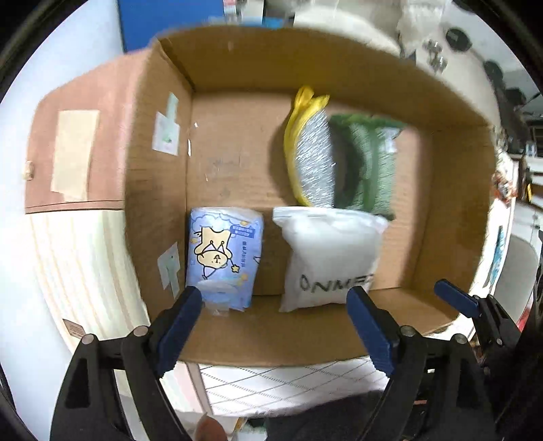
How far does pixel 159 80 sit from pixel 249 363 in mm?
233

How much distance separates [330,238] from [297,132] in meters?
0.100

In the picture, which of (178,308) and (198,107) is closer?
(178,308)

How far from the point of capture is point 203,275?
19.9 cm

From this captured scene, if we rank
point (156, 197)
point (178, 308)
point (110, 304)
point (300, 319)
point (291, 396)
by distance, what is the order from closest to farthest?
point (178, 308) < point (156, 197) < point (300, 319) < point (110, 304) < point (291, 396)

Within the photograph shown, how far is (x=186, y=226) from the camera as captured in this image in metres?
0.216

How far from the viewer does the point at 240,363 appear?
0.427 ft

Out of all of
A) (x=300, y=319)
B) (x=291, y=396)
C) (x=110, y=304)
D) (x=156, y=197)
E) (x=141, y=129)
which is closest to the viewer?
(x=141, y=129)

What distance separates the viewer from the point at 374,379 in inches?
13.27

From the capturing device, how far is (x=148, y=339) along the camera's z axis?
0.224 ft

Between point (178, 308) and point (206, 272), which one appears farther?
point (206, 272)

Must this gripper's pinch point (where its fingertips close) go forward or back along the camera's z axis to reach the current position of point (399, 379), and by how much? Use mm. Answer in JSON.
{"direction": "back", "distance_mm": 80}

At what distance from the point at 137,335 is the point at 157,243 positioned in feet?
0.343

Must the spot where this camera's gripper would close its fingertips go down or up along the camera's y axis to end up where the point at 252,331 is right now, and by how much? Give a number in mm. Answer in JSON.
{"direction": "down", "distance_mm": 57}

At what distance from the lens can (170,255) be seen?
18.1cm

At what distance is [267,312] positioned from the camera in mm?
202

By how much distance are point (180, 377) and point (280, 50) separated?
1.576 ft

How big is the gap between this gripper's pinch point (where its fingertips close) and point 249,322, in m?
0.079

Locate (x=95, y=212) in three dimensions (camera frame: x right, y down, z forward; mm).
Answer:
(-249, -23, 209)

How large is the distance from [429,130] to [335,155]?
0.583ft

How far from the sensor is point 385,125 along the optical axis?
0.171m

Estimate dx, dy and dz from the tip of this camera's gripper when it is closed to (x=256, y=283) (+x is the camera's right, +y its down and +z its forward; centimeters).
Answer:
(-2.0, 2.9, 10.9)

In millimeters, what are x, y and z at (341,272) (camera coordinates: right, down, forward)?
(65, 41, 190)

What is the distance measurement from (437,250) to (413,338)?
0.223m

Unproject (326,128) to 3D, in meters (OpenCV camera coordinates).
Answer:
(0.052, -0.100, 0.186)

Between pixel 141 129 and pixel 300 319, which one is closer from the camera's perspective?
pixel 141 129

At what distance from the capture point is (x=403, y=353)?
63mm
